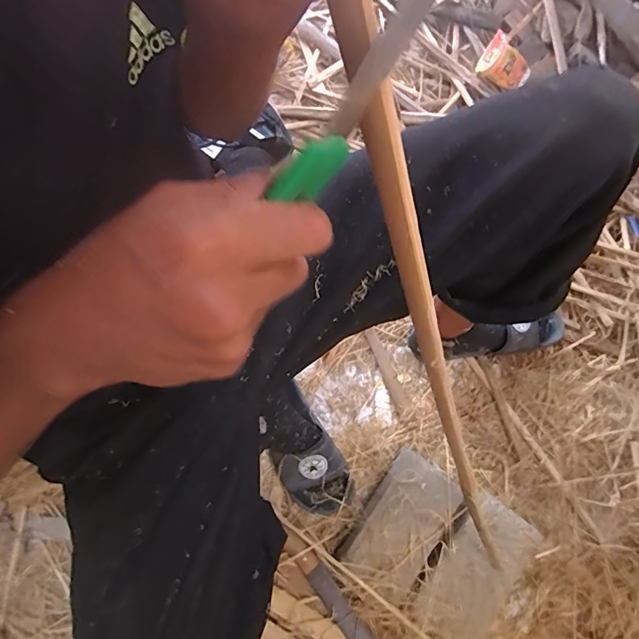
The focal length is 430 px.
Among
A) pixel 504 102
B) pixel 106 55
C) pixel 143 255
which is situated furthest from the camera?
pixel 504 102

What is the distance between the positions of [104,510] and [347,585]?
0.386 m

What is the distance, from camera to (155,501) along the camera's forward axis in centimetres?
39.0

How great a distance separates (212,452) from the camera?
0.401 meters

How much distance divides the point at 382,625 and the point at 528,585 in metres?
0.246

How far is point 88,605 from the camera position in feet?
1.259

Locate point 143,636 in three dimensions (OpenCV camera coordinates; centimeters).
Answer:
(-15.1, 27.2, 37.2)

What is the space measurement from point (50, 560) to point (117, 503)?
0.424 m

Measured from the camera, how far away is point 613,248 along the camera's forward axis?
2.621 ft

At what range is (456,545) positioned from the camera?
0.637 metres

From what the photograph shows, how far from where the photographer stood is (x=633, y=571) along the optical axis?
0.655 meters

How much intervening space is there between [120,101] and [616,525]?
842 millimetres

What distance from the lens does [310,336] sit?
406mm

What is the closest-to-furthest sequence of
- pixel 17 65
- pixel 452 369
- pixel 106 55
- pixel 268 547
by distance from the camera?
1. pixel 17 65
2. pixel 106 55
3. pixel 268 547
4. pixel 452 369

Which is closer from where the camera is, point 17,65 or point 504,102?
point 17,65

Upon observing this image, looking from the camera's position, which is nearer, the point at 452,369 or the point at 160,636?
the point at 160,636

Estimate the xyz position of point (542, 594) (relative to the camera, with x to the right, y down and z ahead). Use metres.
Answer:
(0.340, 0.419, 0.661)

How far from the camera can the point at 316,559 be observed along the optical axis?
24.50 inches

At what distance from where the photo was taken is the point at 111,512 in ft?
1.275

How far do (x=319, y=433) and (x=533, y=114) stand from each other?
0.504 meters

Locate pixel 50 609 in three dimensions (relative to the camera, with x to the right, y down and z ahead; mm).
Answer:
(-407, 439, 655)

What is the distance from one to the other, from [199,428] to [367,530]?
0.356m

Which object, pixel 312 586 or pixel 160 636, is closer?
pixel 160 636
